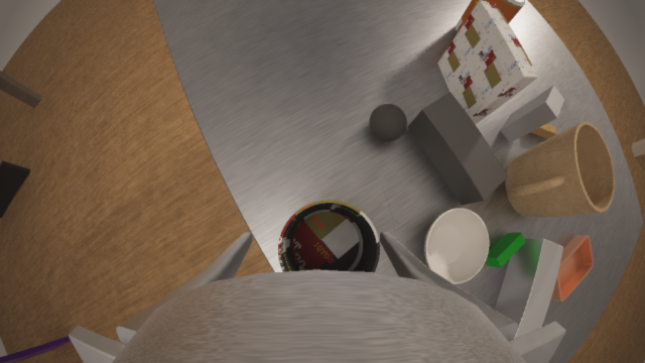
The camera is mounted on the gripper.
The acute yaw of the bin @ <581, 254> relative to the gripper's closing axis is 21°.
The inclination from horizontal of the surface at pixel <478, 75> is 90°.
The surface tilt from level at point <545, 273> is 0°.
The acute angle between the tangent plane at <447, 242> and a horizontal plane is 0°.
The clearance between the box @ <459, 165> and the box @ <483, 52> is 0.9 inches.
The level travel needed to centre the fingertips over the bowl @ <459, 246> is 6.0 inches.
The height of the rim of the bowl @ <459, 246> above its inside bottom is 1.2 inches.
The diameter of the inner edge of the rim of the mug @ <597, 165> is 3.6 inches.
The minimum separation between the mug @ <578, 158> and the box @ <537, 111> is 0.7 inches.
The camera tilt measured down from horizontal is 80°.
